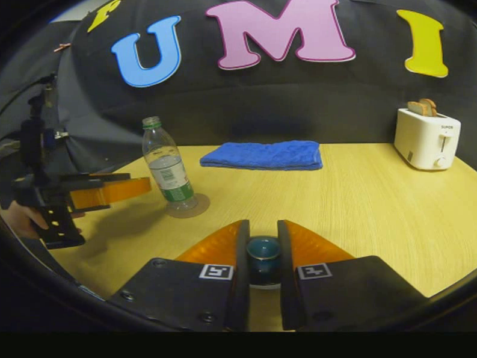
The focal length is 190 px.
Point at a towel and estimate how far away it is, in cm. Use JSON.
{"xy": [264, 155], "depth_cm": 59.9}
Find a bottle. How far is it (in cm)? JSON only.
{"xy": [166, 166], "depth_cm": 31.5}
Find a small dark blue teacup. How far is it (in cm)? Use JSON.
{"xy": [263, 250], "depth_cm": 10.5}
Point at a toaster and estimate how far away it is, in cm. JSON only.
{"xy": [426, 139], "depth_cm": 34.6}
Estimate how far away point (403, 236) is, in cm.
22.7
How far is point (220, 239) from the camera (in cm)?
10.9
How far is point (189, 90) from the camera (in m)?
0.617
